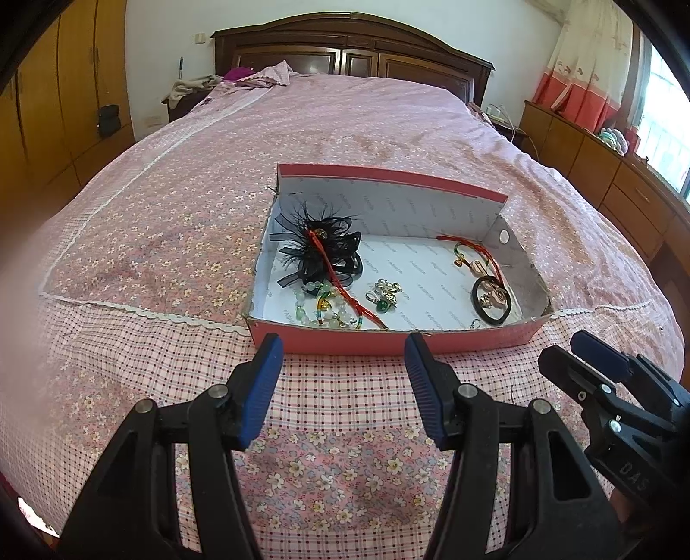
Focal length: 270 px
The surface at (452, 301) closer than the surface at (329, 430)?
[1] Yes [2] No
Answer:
[2]
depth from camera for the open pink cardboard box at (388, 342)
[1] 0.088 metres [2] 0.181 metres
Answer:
[2]
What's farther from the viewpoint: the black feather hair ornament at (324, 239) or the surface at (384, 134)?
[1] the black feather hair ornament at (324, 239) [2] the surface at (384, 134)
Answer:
[2]
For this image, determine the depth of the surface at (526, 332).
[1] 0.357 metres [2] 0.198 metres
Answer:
[2]
